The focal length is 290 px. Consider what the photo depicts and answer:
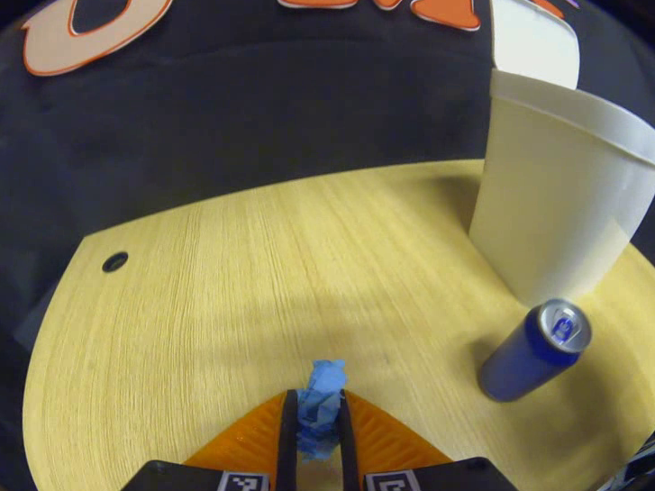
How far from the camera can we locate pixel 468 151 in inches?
18.01

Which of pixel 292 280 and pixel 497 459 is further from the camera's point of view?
pixel 292 280

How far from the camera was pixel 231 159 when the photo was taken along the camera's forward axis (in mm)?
370

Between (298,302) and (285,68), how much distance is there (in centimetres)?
32.7

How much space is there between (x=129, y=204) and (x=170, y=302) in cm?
22.2

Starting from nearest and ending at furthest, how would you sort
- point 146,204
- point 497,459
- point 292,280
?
point 497,459, point 292,280, point 146,204

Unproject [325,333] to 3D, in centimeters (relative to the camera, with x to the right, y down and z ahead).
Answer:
(-0.1, 7.8, 21.6)

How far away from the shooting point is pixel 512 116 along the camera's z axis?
0.176 m

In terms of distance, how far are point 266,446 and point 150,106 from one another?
410 mm

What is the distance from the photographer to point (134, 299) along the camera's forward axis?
25.4 cm

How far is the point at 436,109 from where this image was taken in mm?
394

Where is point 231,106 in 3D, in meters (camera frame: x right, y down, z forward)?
(-0.120, -0.209, 0.321)

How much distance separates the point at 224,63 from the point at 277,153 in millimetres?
168

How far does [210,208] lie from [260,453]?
14.90 inches

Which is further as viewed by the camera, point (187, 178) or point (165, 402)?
point (187, 178)

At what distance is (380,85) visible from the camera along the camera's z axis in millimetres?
352

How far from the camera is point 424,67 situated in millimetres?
339

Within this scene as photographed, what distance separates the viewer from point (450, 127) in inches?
16.53

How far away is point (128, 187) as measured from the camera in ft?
1.111

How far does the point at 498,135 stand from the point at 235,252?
295 millimetres

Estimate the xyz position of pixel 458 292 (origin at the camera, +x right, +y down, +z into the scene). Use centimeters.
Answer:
(12.1, 4.7, 24.3)

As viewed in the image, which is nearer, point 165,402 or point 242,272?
point 165,402

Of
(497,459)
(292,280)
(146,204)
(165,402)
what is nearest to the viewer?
(497,459)
